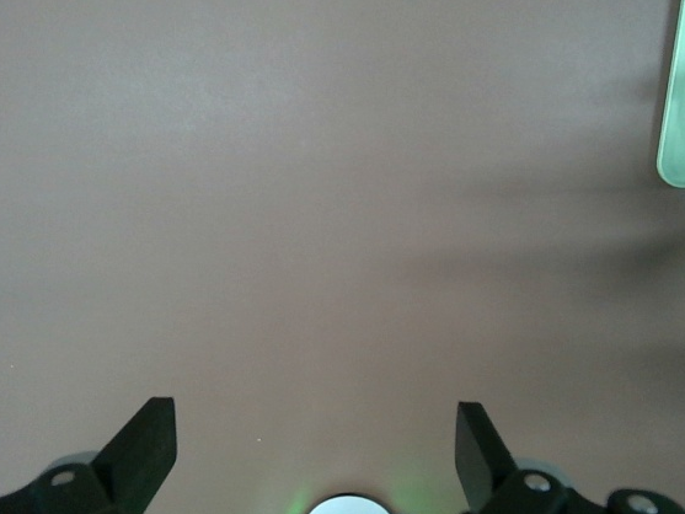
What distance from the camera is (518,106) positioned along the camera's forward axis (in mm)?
578

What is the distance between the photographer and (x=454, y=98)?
578mm

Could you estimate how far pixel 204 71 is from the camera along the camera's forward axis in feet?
1.896

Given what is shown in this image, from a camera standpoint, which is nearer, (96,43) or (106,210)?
(96,43)

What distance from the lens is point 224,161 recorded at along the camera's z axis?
60.5cm

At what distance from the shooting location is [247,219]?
0.622 meters

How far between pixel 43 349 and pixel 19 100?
34.0 centimetres

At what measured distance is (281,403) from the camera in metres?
0.689

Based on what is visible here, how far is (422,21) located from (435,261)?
0.296 m

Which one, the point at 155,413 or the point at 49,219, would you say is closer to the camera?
the point at 155,413

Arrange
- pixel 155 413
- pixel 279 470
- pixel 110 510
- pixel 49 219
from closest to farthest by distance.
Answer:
pixel 110 510 < pixel 155 413 < pixel 49 219 < pixel 279 470

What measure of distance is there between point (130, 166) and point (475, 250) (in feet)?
1.506

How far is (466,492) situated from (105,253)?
0.619 m

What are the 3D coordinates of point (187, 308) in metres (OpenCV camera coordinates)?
(-0.212, 0.070, 0.656)

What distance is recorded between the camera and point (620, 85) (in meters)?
0.569

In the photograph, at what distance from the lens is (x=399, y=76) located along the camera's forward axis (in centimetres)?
57.4

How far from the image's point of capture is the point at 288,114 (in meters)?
0.588

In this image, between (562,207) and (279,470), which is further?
(279,470)

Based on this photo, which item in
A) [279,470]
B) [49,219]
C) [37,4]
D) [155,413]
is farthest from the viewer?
[279,470]

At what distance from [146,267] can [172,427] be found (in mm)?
536

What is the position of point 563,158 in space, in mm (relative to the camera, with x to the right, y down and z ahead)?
(279, -125, 593)

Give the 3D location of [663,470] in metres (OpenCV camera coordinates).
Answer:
(0.474, 0.315, 0.699)

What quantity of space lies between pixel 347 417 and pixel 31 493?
61.9 cm
